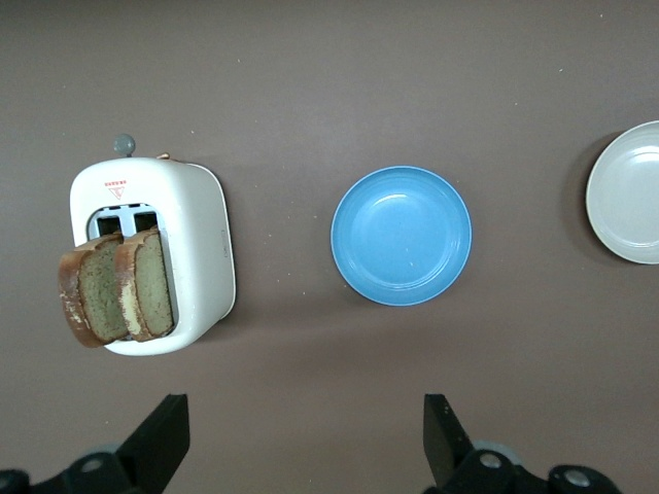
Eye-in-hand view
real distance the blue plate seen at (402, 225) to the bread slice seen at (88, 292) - 39.6 cm
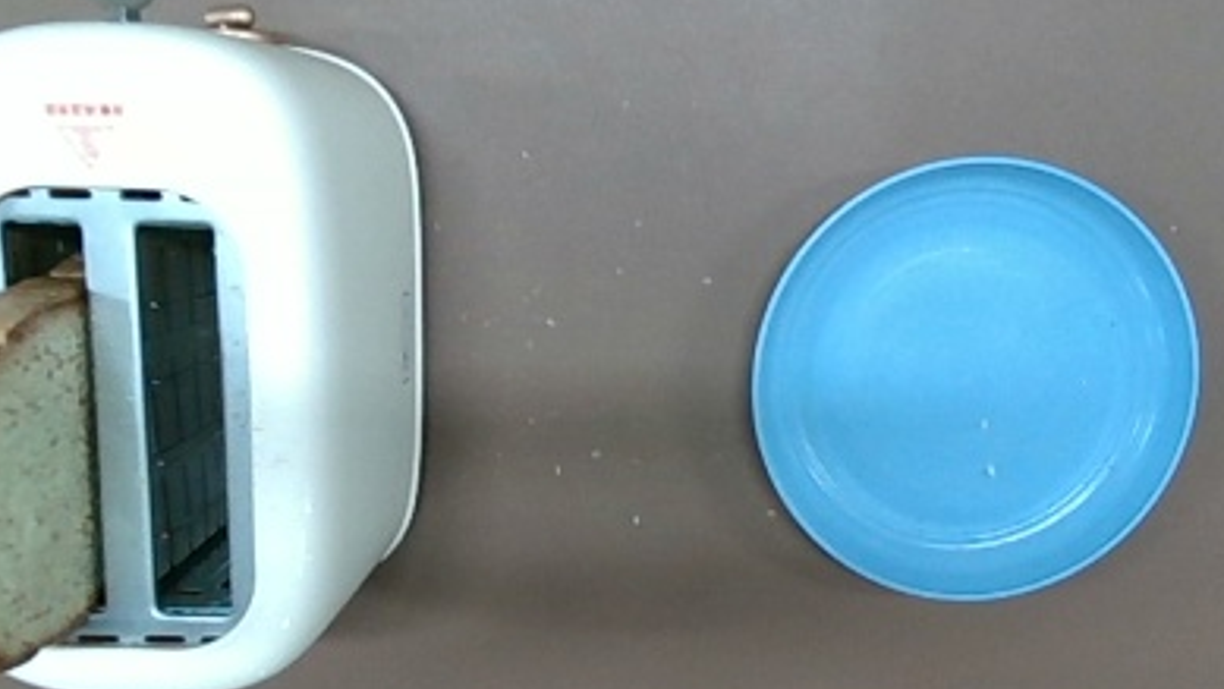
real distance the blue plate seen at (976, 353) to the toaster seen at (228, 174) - 32.6 cm
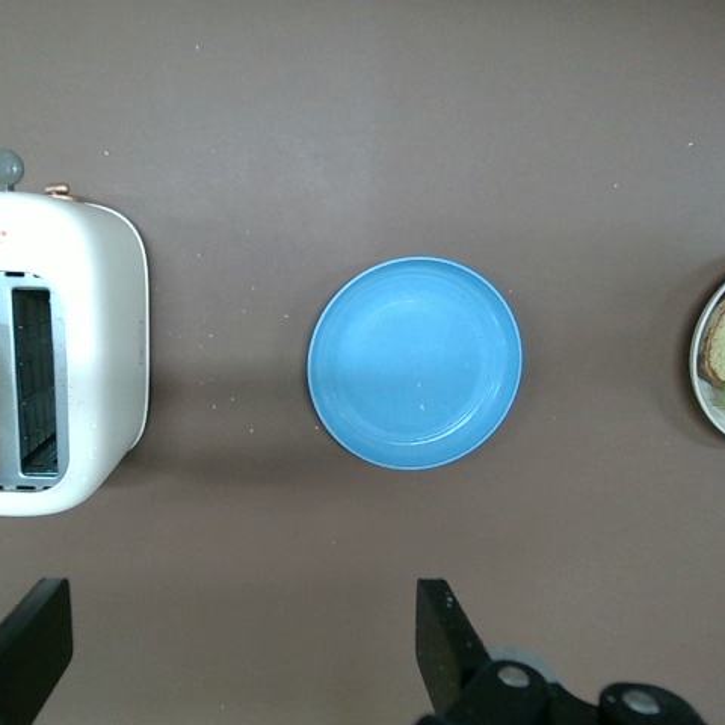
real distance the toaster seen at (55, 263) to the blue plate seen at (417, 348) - 32.8 cm
